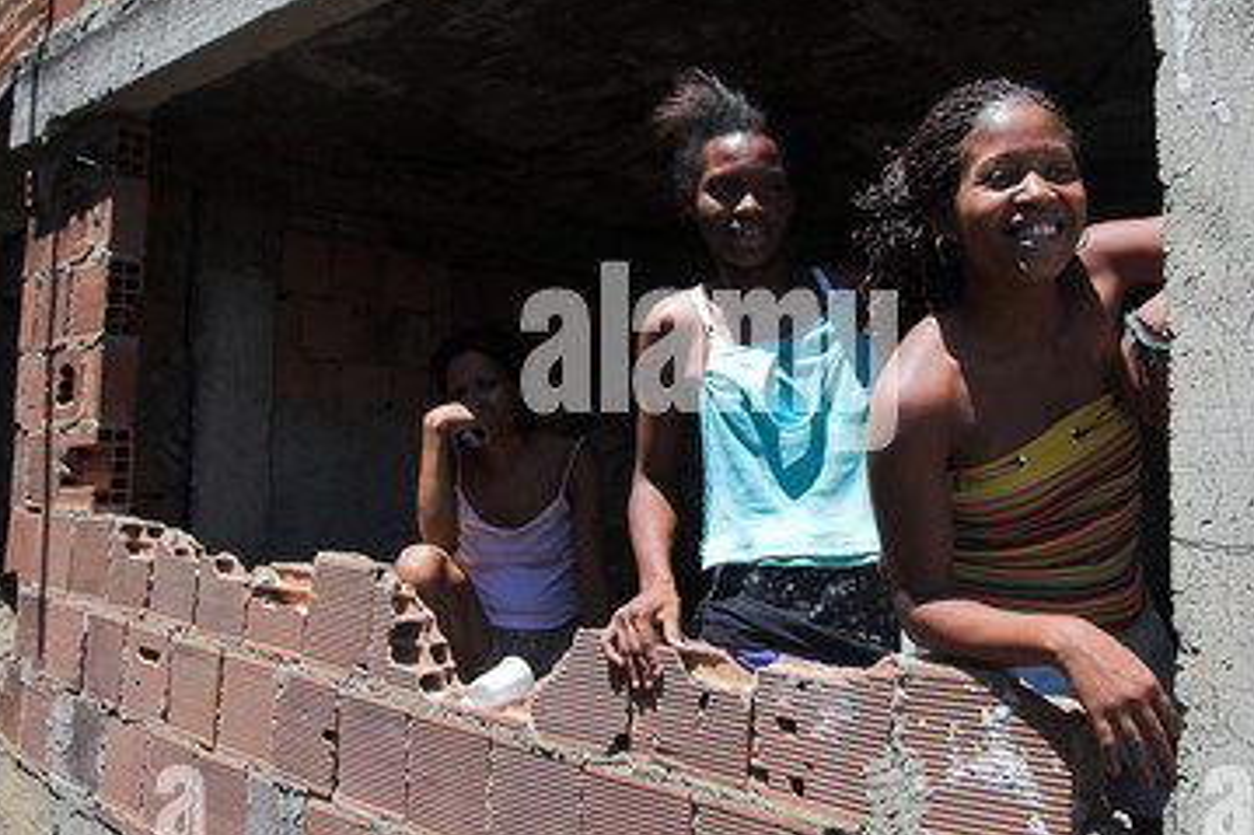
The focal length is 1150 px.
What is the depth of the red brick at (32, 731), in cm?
459.0
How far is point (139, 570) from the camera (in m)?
4.135
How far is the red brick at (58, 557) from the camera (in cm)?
449.2
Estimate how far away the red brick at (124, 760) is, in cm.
400.8
